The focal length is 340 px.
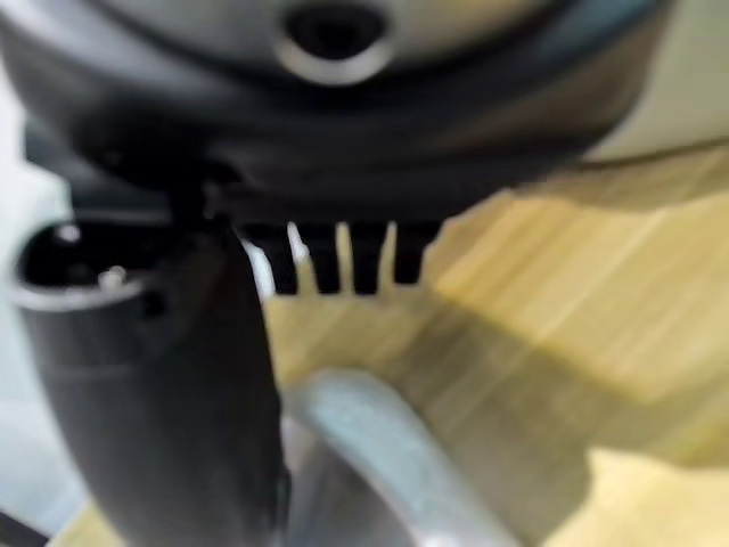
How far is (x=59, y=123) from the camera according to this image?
0.153 ft

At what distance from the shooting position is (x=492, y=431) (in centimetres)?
12.1

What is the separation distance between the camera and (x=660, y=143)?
115 millimetres

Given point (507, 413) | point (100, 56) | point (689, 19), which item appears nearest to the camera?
point (100, 56)

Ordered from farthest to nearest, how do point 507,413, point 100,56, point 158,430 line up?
point 507,413, point 158,430, point 100,56

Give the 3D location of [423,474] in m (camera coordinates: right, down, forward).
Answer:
(0.019, 0.060, 0.108)

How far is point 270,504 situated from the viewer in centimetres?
9.1

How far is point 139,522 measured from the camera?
70 millimetres

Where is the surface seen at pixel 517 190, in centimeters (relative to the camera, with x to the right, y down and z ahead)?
(8.5, -5.2, 18.6)

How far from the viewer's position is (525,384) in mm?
121

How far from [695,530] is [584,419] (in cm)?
3.2

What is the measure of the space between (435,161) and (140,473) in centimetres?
7.7

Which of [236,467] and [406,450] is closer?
[236,467]

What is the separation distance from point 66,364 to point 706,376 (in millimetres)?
133

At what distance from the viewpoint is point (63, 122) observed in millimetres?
46

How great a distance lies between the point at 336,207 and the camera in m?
0.07

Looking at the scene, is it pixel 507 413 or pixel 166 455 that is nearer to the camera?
pixel 166 455

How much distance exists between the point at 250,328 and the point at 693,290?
0.12 metres

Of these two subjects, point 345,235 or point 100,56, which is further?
point 345,235

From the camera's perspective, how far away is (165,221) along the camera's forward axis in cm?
6.1

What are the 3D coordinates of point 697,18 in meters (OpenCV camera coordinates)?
(0.084, -0.067, 0.081)

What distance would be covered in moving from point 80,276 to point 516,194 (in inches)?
7.47
